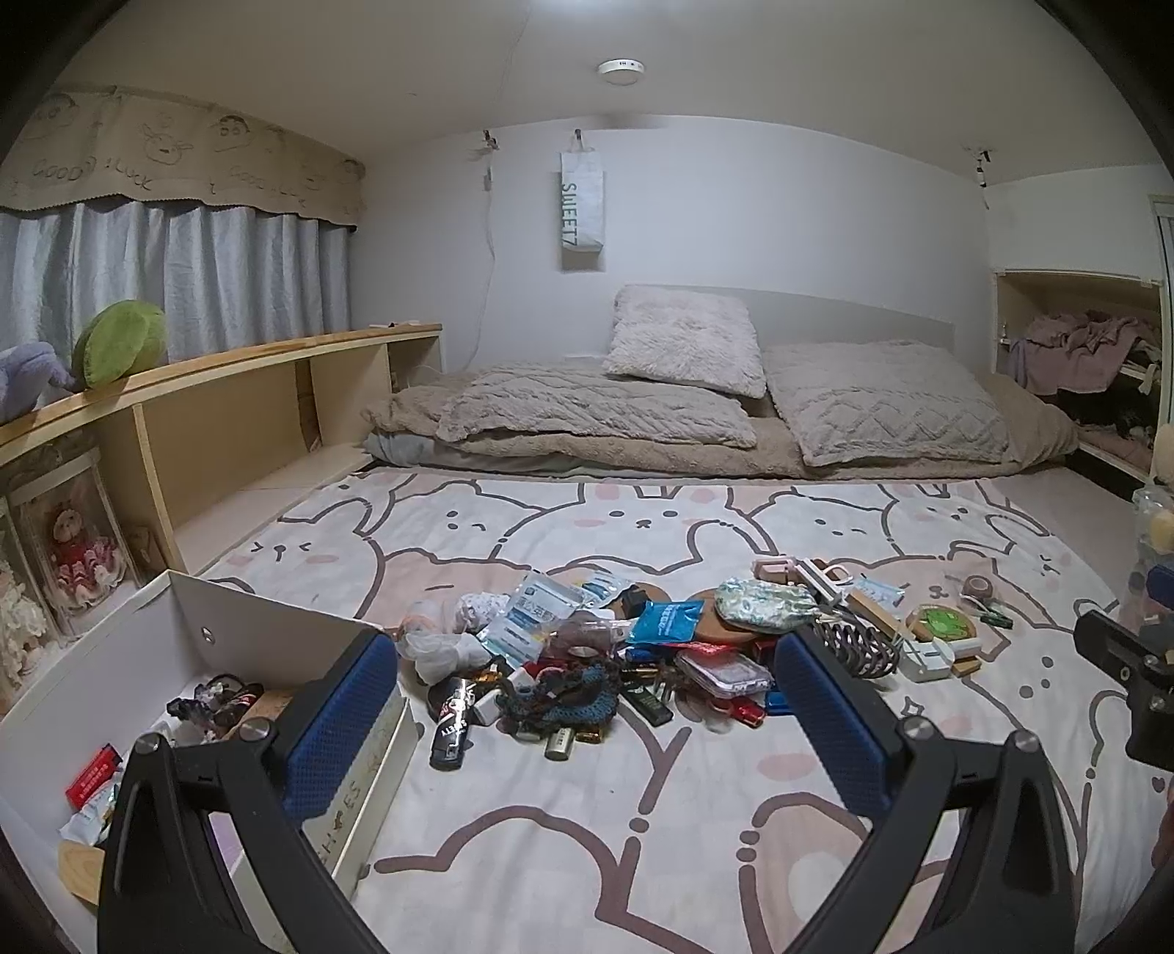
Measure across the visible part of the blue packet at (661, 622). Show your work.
True size ≈ 6.1 cm
Edges: (635, 623), (698, 621)
Size in the image = √((698 - 635)² + (623 - 621)²) = 63 px
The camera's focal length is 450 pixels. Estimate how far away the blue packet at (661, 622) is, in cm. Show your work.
Depth = focal length × true size / size in the image = 450 × 6.1 / 63 = 43.6 cm
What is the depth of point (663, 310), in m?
1.03
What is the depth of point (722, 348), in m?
0.98
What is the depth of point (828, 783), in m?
0.25
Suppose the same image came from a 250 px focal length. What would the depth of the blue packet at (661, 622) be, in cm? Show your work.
Depth = focal length × true size / size in the image = 250 × 6.1 / 63 = 24.2 cm
